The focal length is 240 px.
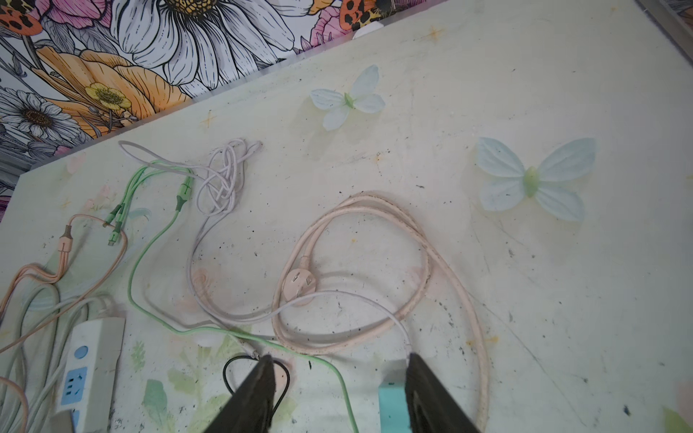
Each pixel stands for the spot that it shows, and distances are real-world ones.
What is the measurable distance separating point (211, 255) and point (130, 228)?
0.597 ft

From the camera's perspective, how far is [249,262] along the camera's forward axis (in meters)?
0.30

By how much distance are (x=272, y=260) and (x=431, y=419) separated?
0.837 feet

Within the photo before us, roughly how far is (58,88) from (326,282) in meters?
0.61

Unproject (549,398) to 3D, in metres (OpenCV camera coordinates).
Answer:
(0.165, 0.124, 0.189)

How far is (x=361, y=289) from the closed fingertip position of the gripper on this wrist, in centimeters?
16.4

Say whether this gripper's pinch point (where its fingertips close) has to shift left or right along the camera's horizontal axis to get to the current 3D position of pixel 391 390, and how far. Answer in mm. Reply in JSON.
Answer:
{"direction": "right", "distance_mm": 43}

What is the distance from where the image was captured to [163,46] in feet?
1.32

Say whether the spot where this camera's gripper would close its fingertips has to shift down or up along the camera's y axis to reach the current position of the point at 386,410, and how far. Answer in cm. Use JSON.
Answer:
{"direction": "down", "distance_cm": 8.6}

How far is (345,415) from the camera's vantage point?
225 millimetres

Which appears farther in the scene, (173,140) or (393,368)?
(173,140)

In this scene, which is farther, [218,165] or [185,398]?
[218,165]

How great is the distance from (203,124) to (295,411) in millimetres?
432

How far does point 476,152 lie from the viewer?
0.27 m

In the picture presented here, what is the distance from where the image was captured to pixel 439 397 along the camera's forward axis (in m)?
0.07

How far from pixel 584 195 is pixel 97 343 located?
0.56 m

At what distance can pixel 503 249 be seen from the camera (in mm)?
230

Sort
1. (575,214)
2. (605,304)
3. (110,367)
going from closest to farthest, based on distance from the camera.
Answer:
1. (605,304)
2. (575,214)
3. (110,367)

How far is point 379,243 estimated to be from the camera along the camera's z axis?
0.872ft

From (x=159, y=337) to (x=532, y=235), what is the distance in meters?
0.44

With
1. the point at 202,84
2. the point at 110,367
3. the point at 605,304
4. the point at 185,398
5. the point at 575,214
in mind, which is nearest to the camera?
the point at 605,304

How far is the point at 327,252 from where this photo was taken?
0.919ft

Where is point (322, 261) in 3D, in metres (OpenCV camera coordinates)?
(-0.019, 0.035, 0.278)

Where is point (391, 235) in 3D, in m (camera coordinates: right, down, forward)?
(0.057, 0.007, 0.265)

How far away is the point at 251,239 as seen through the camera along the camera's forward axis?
31.6 centimetres

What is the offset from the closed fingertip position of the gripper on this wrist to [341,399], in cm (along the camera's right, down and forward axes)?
(0.3, 10.0, 13.5)
